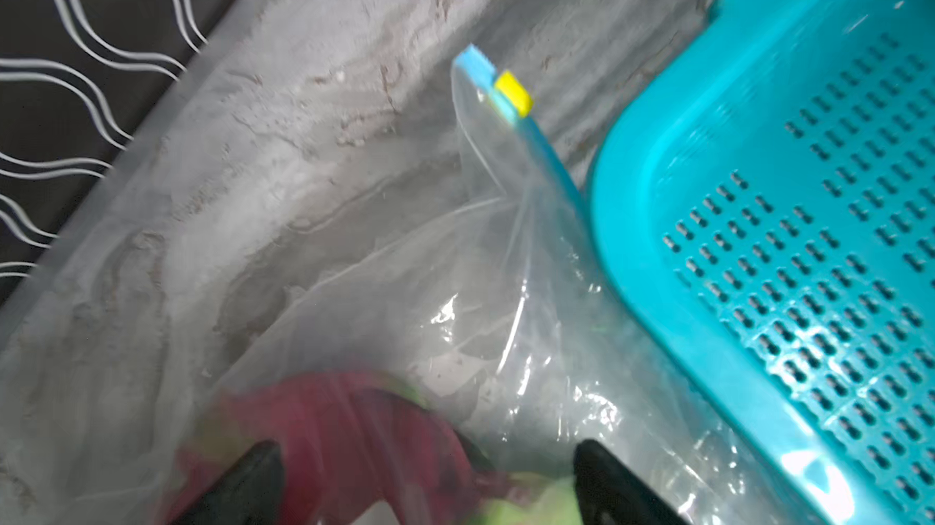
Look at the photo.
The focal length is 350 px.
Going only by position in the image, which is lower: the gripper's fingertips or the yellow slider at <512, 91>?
The gripper's fingertips.

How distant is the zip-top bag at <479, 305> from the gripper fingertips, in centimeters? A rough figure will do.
~10 cm.

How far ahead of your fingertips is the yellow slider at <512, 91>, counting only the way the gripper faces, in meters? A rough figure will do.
~0.06 m.

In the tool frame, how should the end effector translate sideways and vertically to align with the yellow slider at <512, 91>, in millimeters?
25 mm to the right; 84 mm up.

